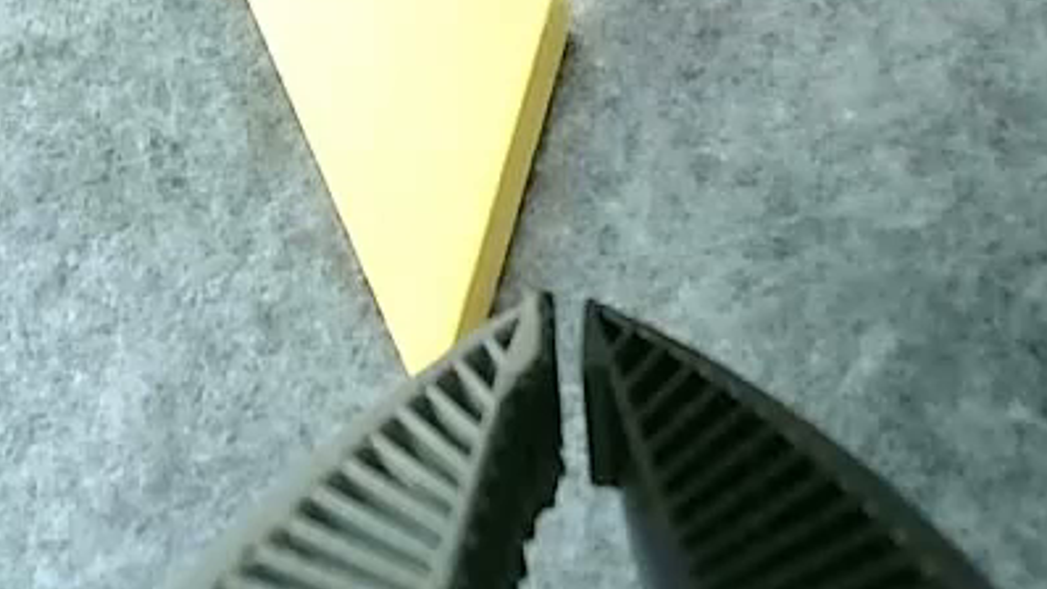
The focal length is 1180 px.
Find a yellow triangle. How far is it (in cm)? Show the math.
Location: (419, 82)
Endpoints: (309, 144), (569, 34)
Size in pixels = sqrt((569 - 309)^2 + (144 - 34)^2) = 282 px
True size ≈ 4.3 cm
Distance from the camera = focal length * true size / size in pixels = 1180 * 4.3 / 282 = 18.0 cm
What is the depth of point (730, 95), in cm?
16.5
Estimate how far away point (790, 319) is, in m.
0.155
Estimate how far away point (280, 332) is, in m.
0.186
